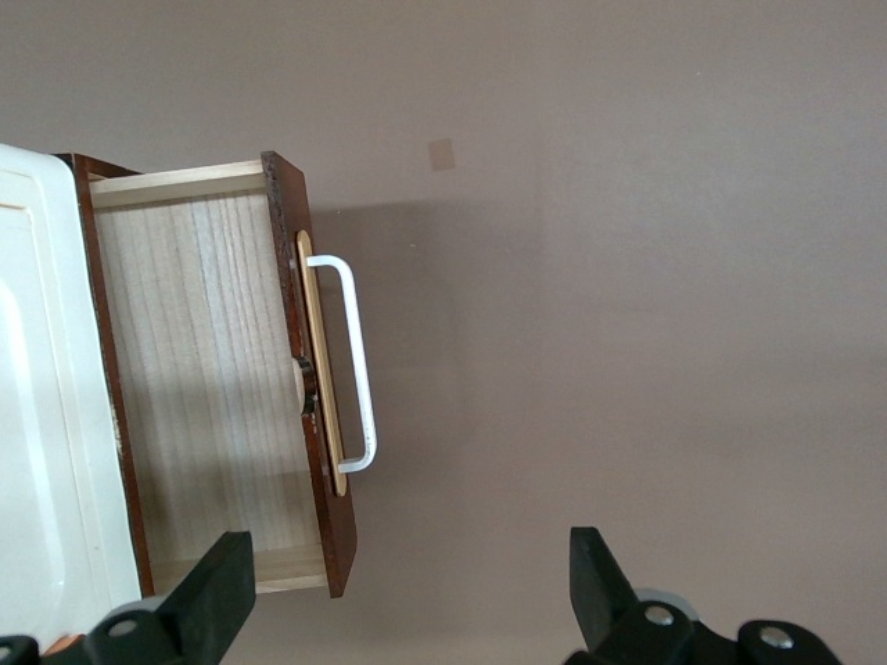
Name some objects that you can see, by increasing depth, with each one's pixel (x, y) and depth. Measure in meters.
1. white plastic tray: [67, 559]; 0.316 m
2. wooden drawer cabinet: [203, 281]; 0.403 m

